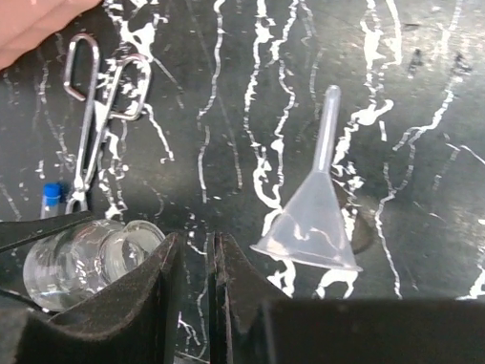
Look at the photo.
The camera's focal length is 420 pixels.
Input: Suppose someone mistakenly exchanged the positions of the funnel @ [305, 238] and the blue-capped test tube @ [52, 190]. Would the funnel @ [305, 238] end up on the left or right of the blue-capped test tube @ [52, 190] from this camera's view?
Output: Left.
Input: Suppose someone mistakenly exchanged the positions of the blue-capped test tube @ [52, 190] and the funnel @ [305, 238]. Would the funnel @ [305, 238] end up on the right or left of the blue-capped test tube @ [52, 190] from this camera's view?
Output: Left.
